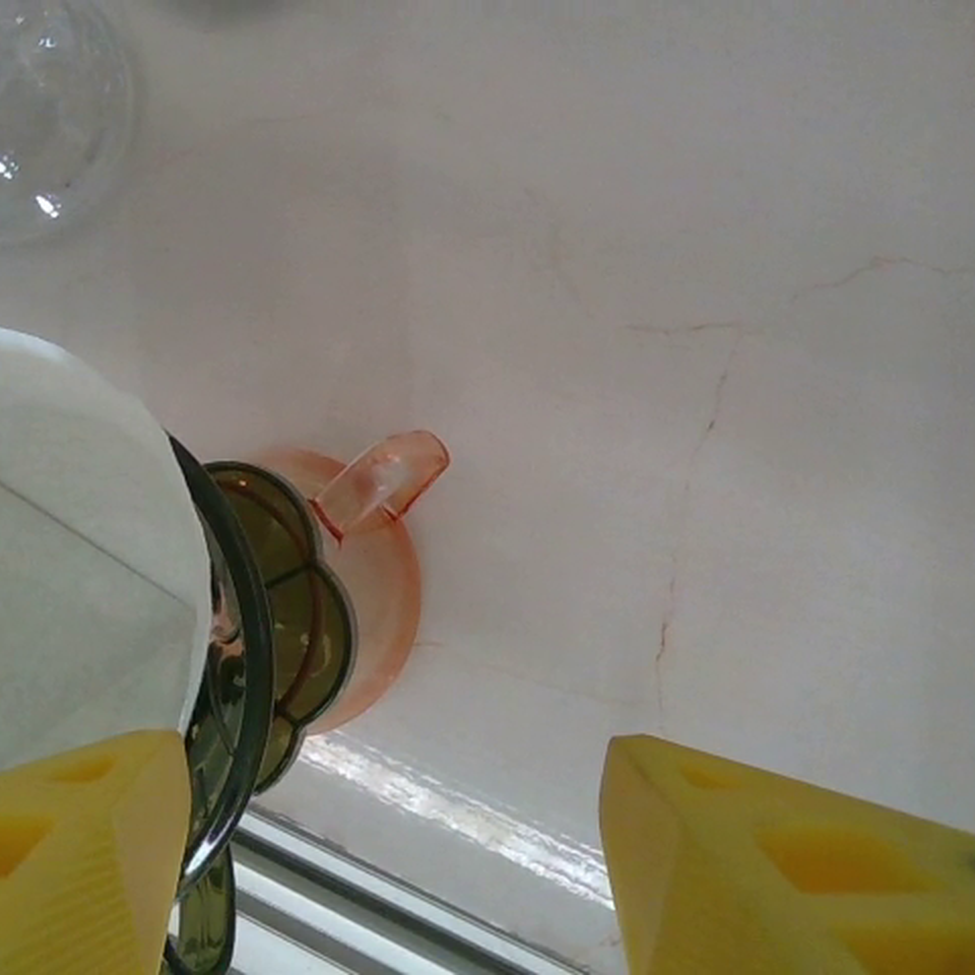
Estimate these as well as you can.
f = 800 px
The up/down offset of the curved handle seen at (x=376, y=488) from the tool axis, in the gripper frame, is 3.1 cm down.
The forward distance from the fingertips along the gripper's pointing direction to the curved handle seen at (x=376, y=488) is 13.6 cm.
